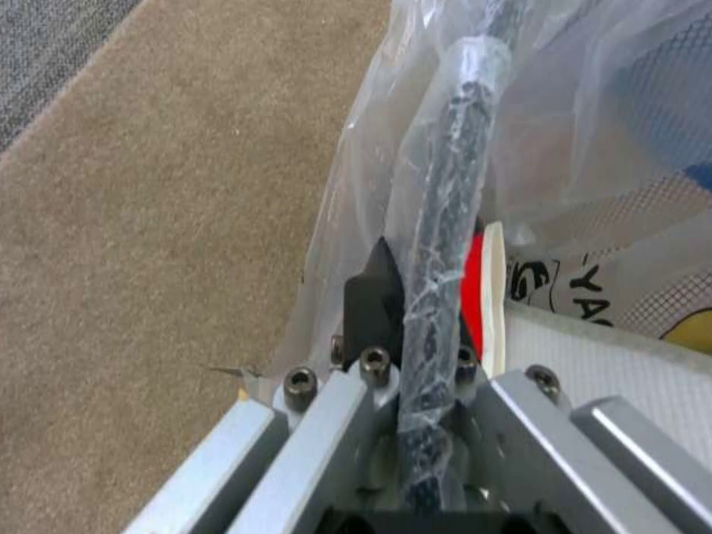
<question>Depth order question: does pixel (388,255) come after pixel (154,284) going away from the camera? True or false?</question>
<answer>False.</answer>
<question>How far do you reckon pixel (207,91) is from pixel (22,60), in cm?</question>
<answer>I'd say 22 centimetres.</answer>
<question>Using depth, how far is pixel (388,255) from pixel (233,346), in cm?</question>
<answer>24 centimetres or so.</answer>
<question>Which is at a greater distance from the camera, pixel (266,361) or pixel (207,91)?</question>
<answer>Probably pixel (207,91).</answer>
<question>How far is pixel (154,284) located from pixel (204,335), in cm?</question>
<answer>Somewhere around 6 centimetres.</answer>
